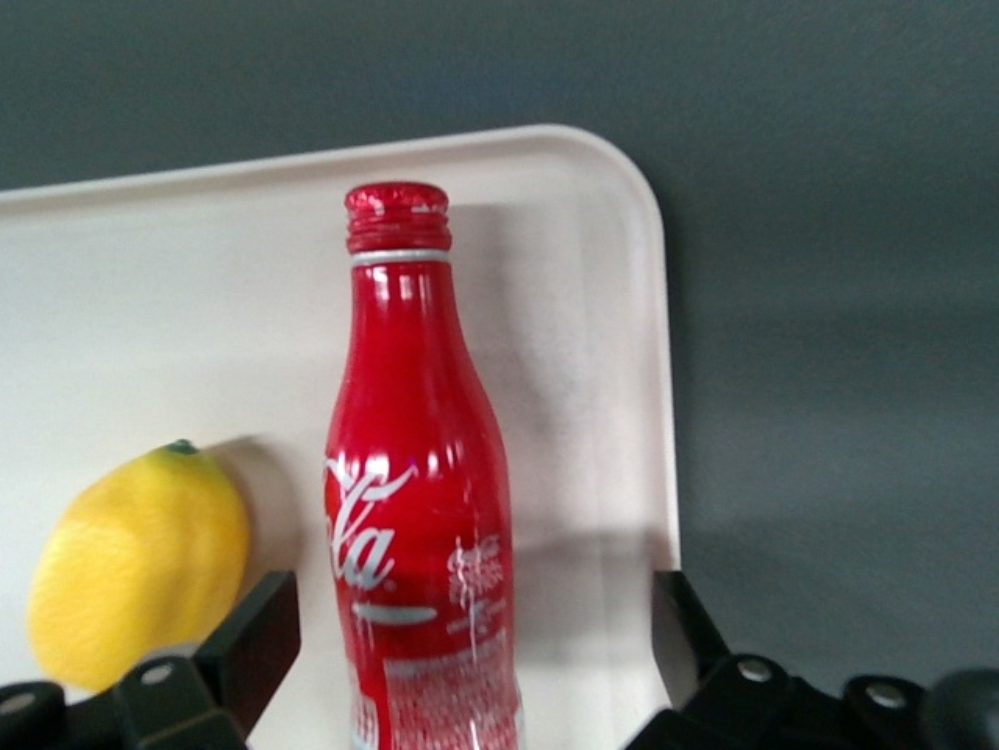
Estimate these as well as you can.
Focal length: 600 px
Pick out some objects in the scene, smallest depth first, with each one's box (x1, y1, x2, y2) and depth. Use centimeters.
1. red coca-cola bottle: [325, 183, 520, 750], 14.4 cm
2. yellow lemon: [28, 441, 250, 691], 17.0 cm
3. white tray: [0, 125, 679, 750], 20.7 cm

